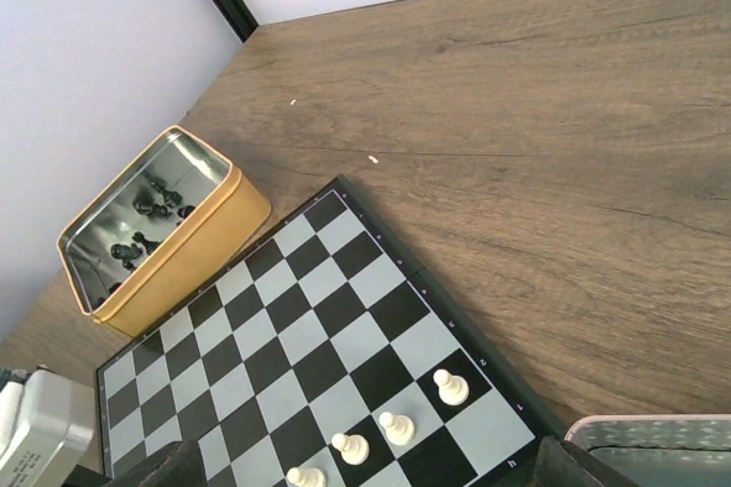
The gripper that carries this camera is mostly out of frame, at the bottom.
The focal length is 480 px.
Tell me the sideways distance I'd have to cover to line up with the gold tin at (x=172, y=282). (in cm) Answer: 17.1 cm to the left.
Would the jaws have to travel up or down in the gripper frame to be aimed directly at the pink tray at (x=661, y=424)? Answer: Down.
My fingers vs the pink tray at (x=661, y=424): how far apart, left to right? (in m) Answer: 0.113 m to the right.
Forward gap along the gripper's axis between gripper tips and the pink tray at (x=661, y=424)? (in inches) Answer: 3.0 in.
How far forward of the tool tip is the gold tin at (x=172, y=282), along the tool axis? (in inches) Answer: 12.3 in.
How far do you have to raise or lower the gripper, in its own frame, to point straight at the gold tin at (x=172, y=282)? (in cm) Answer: 9.6 cm down.
